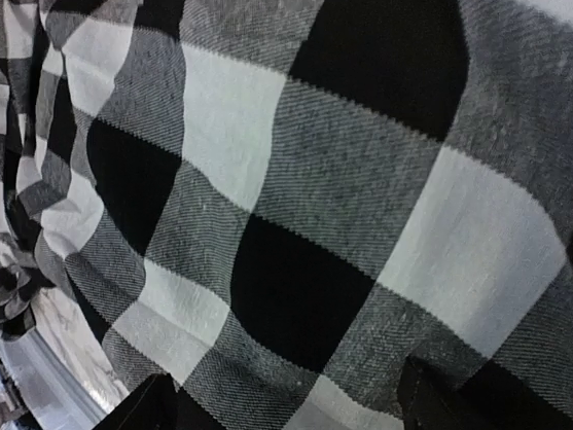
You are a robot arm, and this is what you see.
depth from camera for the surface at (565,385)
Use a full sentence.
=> The surface at (565,385) has a depth from the camera of 6.5cm.
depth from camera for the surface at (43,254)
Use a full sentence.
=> The surface at (43,254) has a depth from the camera of 19.7cm.
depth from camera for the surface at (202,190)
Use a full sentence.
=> The surface at (202,190) has a depth from the camera of 11.1cm.
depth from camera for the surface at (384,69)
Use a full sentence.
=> The surface at (384,69) has a depth from the camera of 7.3cm.
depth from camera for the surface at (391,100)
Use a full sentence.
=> The surface at (391,100) has a depth from the camera of 7.5cm.
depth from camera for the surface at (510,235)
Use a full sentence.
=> The surface at (510,235) has a depth from the camera of 6.8cm.
